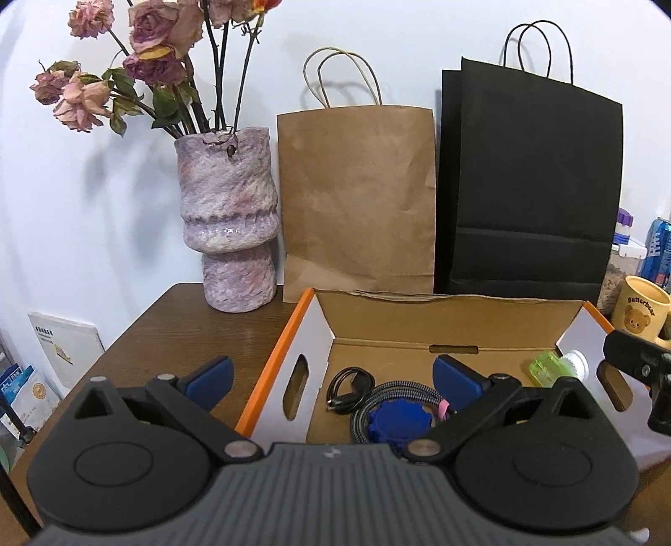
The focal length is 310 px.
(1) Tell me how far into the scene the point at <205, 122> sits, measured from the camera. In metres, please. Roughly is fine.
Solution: About 0.32 m from the camera.
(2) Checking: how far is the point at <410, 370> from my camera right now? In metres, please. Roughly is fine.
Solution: Depth: 0.31 m.
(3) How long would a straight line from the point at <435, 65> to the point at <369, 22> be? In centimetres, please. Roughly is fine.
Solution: Somewhere around 11 cm.
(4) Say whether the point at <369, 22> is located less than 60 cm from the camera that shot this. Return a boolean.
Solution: true
